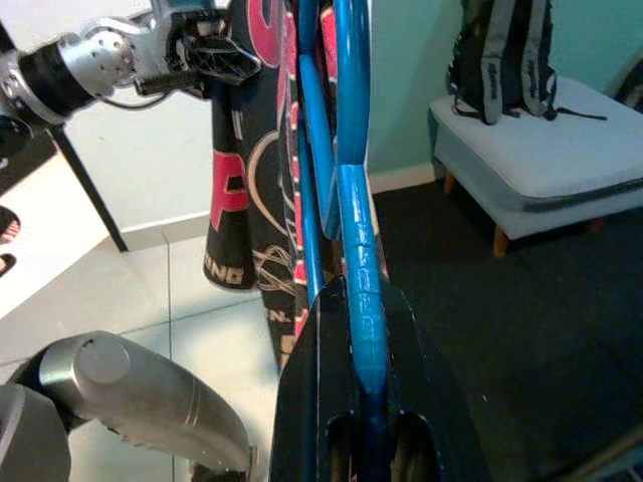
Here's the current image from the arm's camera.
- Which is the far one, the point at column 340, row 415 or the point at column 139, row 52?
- I'd go with the point at column 139, row 52.
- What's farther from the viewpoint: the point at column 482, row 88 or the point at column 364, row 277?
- Looks like the point at column 482, row 88.
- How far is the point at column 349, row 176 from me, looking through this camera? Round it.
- Estimated at 0.09 meters.
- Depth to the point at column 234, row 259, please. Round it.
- Estimated at 0.47 meters.
